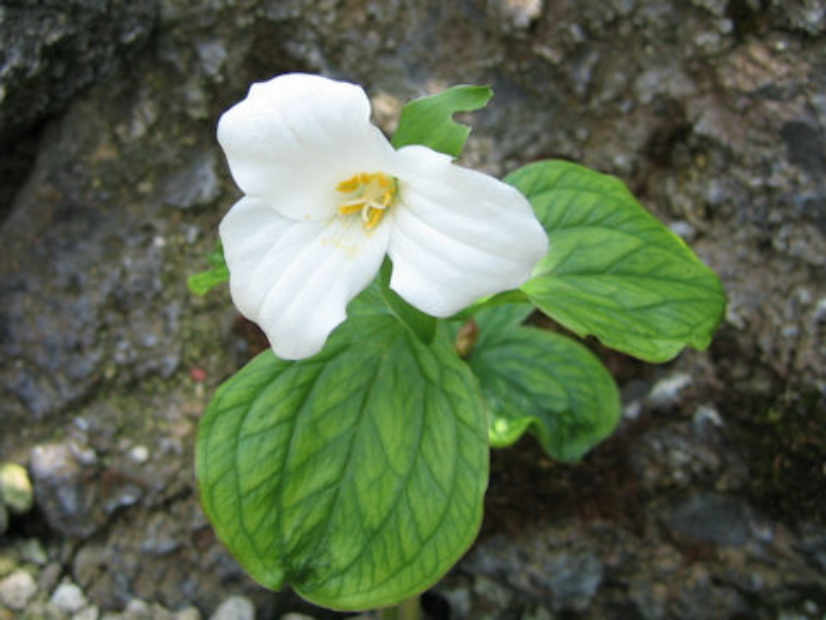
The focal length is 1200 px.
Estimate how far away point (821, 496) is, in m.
0.379
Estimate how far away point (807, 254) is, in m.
0.395
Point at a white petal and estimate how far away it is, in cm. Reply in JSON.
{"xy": [302, 142], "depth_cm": 29.7}
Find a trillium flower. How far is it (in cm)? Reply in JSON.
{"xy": [357, 216], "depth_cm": 32.1}
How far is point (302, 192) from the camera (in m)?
0.310
